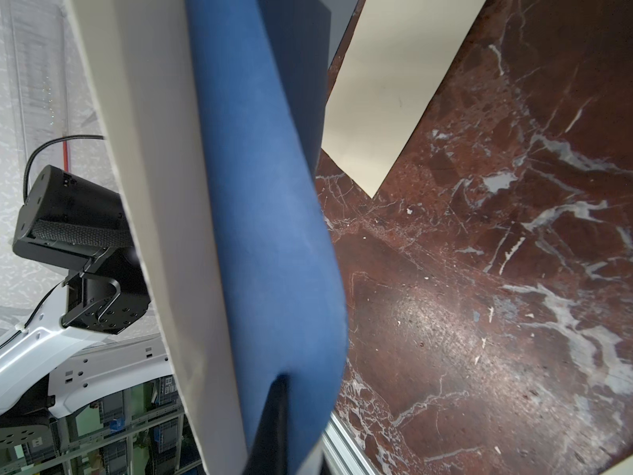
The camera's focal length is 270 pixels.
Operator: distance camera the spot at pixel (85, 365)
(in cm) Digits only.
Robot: 34.6
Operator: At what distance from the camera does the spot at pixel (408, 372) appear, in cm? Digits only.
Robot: 30.4
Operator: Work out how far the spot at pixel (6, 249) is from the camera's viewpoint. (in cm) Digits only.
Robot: 47.7
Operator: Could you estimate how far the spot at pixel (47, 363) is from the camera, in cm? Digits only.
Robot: 25.0
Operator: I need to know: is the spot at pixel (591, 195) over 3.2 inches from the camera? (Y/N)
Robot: Y
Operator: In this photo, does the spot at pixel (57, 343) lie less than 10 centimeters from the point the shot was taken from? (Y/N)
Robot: N
